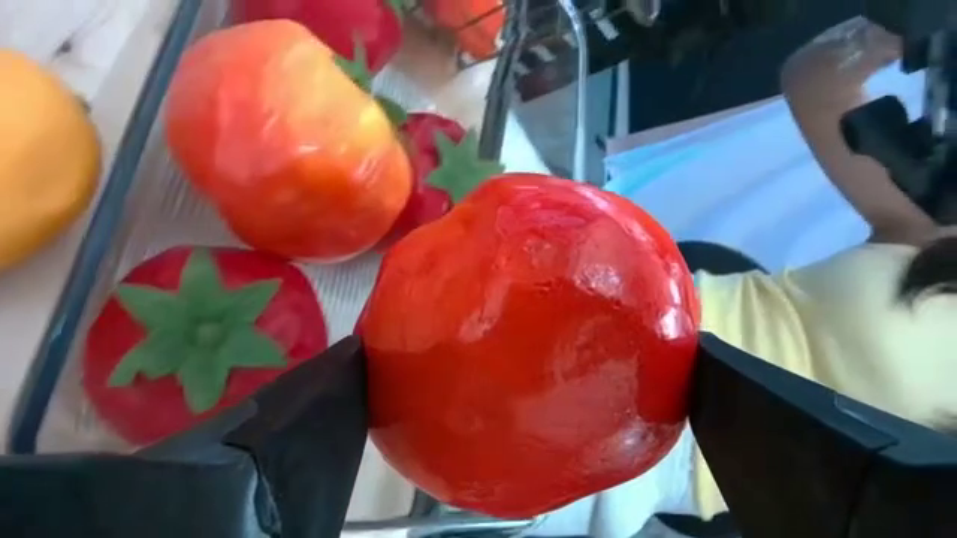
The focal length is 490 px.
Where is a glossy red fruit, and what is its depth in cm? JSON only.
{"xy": [527, 344], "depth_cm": 8.4}
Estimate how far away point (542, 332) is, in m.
0.083
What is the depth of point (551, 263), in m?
0.083
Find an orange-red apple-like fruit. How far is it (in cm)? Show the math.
Pixel: (286, 138)
Edge pixels: (213, 204), (355, 84)
Size in the image = √((355 − 213)² + (204 − 84)²) = 186 px
Real size ≈ 5.5 cm
Distance = focal length × real size / size in the image = 490 × 5.5 / 186 = 14.5 cm
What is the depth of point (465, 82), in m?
0.325
